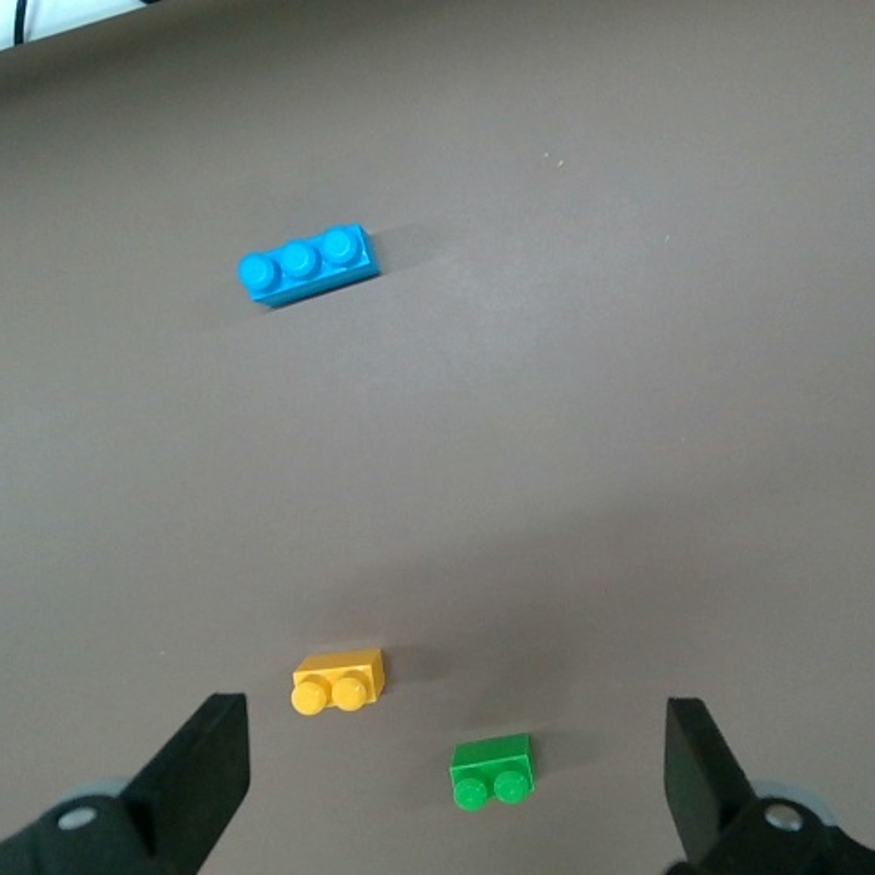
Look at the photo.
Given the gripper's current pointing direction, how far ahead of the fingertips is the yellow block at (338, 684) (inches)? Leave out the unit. 13.9
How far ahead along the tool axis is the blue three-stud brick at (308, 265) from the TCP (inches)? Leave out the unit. 14.5
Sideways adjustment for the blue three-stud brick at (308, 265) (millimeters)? 135 left
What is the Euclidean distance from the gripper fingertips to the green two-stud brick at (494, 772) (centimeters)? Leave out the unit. 42.7
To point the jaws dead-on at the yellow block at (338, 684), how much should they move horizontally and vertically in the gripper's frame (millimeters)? 116 left; 149 down
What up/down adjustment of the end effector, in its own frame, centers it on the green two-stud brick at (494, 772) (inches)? 8.8 down
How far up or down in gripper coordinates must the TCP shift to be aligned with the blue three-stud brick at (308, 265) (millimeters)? 163 up
